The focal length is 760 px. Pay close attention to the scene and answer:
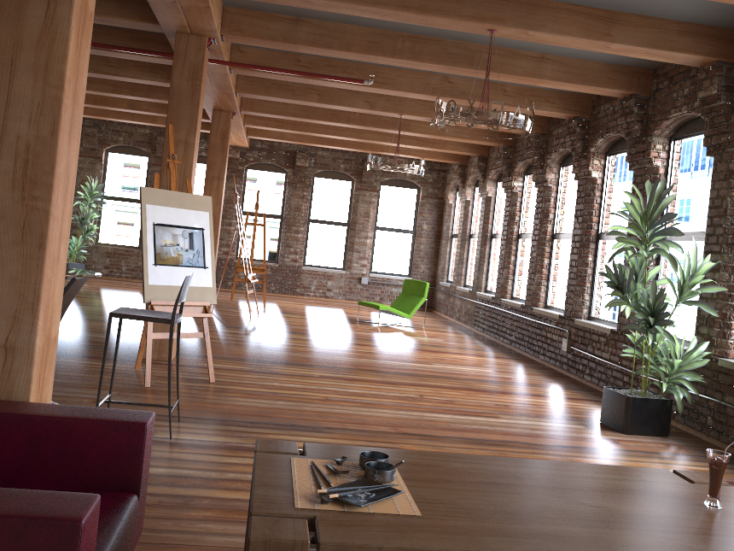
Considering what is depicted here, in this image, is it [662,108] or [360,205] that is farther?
[360,205]

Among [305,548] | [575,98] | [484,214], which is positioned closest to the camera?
[305,548]

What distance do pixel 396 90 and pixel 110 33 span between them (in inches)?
129

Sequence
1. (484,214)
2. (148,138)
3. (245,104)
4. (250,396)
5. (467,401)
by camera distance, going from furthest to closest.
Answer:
(148,138)
(484,214)
(245,104)
(467,401)
(250,396)

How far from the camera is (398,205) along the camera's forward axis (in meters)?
16.9

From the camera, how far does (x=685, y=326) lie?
7.00 metres

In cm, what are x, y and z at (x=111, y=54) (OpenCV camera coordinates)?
(-289, -250, 848)

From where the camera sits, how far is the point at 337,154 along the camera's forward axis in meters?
16.4

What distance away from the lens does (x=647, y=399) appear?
6.13 metres

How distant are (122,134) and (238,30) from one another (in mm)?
9626

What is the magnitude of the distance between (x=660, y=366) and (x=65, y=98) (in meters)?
5.42

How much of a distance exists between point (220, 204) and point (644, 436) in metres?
7.35

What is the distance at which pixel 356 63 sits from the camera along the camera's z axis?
869 cm

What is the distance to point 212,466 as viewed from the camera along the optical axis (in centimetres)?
415

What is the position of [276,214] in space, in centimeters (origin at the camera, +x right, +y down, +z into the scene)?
(-197, -133, 1655)

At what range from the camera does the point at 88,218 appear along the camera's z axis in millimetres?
15444

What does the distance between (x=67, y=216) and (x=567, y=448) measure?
389 cm

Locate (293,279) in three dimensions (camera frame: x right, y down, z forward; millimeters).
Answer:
(-1606, 88, 16484)

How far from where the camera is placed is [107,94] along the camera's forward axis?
37.1 ft

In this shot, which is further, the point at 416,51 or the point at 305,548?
the point at 416,51

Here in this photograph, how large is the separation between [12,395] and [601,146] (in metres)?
7.60

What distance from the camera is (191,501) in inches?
142

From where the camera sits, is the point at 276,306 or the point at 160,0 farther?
the point at 276,306
